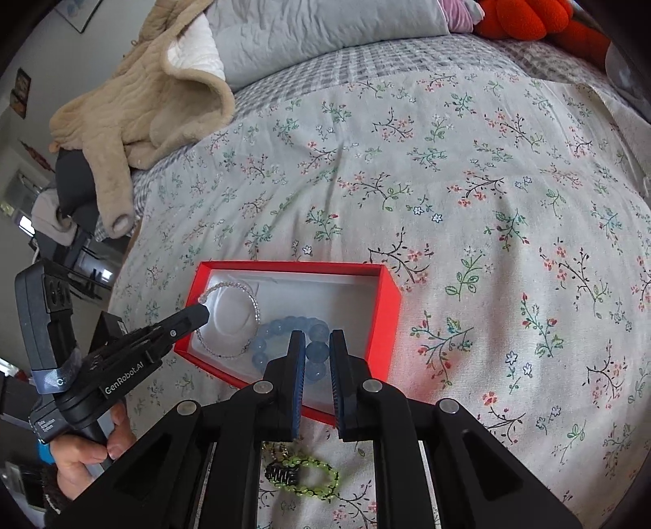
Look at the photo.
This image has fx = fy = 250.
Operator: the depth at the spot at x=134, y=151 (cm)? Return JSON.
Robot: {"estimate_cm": 69.9}
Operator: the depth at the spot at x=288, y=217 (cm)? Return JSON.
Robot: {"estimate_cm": 27.0}
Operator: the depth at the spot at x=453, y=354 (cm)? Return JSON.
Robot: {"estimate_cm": 14.8}
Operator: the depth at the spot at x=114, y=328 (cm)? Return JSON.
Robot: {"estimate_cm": 33.8}
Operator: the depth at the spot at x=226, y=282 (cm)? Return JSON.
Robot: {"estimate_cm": 22.3}
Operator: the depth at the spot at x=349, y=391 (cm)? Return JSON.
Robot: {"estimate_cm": 7.9}
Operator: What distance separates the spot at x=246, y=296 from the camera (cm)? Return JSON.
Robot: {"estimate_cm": 20.8}
